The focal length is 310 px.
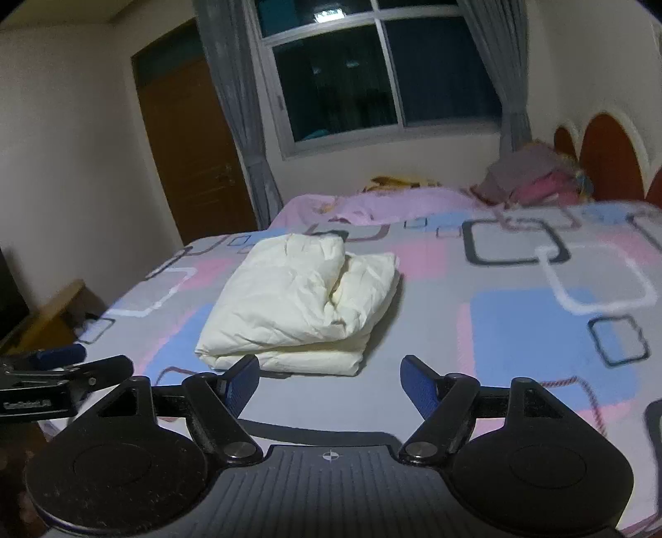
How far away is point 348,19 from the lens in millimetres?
1598

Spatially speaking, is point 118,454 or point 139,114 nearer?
point 118,454

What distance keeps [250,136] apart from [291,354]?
2.026 m

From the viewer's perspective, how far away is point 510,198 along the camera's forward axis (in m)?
1.449

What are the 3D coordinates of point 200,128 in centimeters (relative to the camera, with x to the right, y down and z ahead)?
(-107.3, -127.1, 210.6)

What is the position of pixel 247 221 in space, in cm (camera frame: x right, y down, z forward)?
(-71.1, -53.4, 245.4)

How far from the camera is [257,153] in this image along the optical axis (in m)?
2.074

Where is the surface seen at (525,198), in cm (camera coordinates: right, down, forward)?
(101.1, -46.4, 136.2)

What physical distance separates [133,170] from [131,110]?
0.593 m

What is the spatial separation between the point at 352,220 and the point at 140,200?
89.99 inches

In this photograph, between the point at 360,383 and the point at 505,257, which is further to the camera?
the point at 505,257

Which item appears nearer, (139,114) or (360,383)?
(360,383)

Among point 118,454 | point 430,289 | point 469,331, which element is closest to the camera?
point 118,454

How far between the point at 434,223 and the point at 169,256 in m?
2.585

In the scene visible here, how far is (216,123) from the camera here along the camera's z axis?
2.066m

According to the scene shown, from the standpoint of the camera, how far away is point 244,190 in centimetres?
233.1

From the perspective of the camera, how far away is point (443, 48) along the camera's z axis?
5.248 feet

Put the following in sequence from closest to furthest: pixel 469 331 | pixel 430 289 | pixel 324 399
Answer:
pixel 324 399 → pixel 469 331 → pixel 430 289

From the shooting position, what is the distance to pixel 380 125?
6.574ft

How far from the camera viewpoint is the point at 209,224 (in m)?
2.541

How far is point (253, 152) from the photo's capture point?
2060 mm

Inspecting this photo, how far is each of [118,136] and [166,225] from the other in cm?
99.4

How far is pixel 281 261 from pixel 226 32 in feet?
7.081
